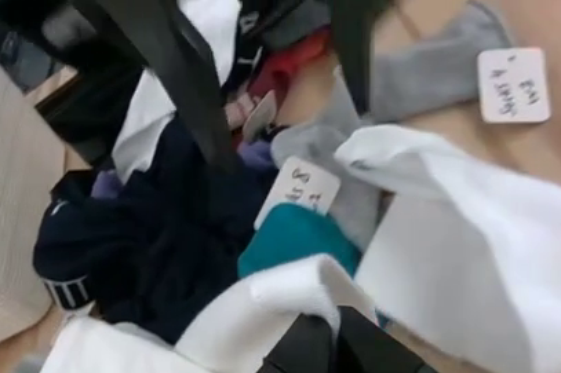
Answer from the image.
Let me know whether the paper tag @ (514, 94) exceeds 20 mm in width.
Yes.
